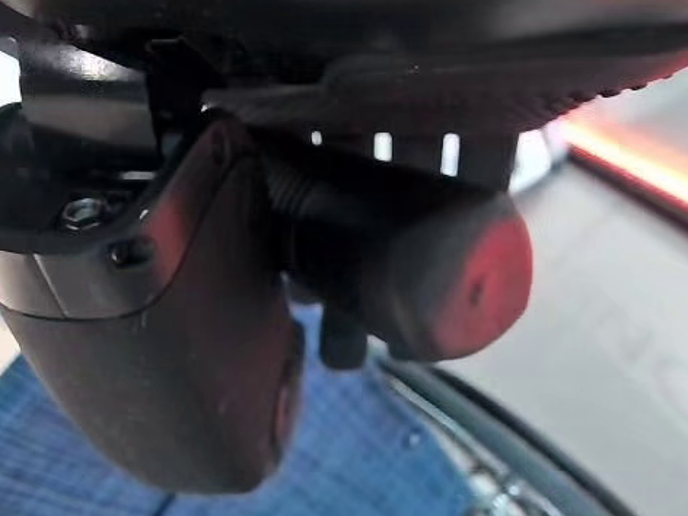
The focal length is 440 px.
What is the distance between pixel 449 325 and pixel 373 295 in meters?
0.01

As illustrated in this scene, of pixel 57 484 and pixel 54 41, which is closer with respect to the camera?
pixel 54 41

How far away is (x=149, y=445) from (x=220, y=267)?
31mm

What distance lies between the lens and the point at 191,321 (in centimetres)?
5.9

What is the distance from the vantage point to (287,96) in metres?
0.07

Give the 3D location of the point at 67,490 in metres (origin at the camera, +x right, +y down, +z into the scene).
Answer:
(-0.058, 0.049, 0.094)

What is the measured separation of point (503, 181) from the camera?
0.319 feet

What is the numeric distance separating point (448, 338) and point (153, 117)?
2.25 inches

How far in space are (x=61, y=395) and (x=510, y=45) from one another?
76mm

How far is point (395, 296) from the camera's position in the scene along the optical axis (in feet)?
0.24

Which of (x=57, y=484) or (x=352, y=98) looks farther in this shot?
(x=57, y=484)

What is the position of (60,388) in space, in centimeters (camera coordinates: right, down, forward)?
(-4.1, 1.9, 6.4)

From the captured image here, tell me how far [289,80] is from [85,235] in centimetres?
3.1

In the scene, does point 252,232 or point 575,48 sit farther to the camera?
point 252,232

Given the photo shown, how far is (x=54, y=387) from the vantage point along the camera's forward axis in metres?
0.07

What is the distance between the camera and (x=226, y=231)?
6.4cm

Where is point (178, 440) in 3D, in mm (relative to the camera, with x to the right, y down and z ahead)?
(-25, 28, 67)

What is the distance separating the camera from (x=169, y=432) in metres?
0.07

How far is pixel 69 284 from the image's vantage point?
0.05m

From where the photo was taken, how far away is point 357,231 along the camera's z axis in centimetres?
7.5

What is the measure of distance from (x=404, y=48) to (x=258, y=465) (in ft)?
0.23
